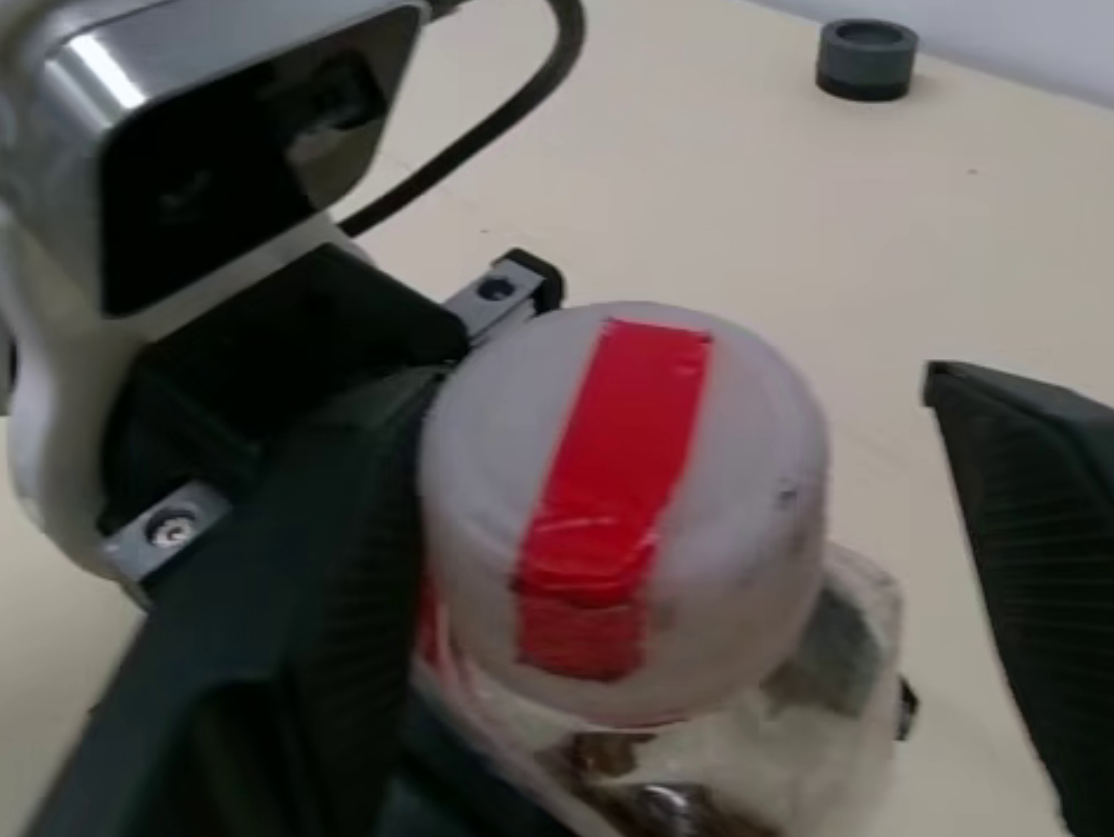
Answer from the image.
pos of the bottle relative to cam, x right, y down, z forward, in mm (5, 29, 81)
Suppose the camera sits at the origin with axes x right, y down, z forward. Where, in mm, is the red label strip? (2, 15, 86)
